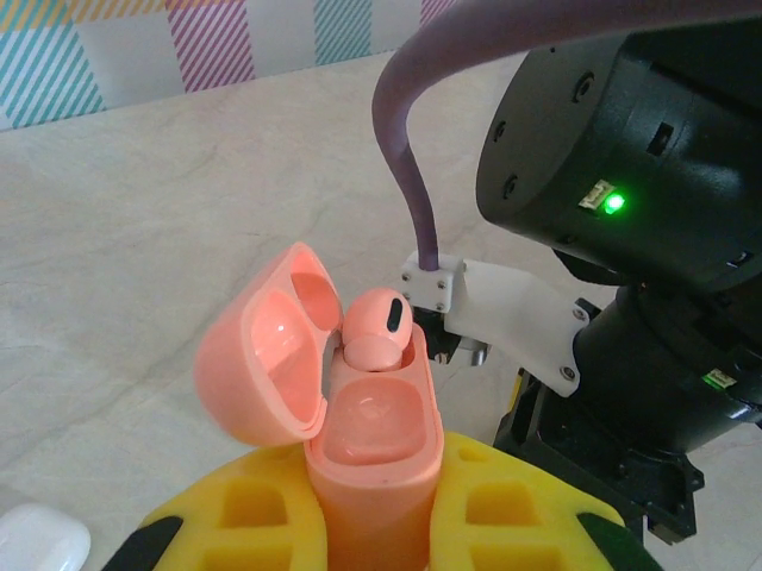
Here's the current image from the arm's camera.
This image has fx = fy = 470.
The lid stays put; if you carried the pinkish-orange charging case at (374, 440) there, would you move it right or left across the image?
Left.
Which vertical direction in the frame gets the green light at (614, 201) over to the lid?
Down.
Pretend the robot grabs the green light and brings it to the lid. Does the gripper carry it left or right in the frame?
Left.
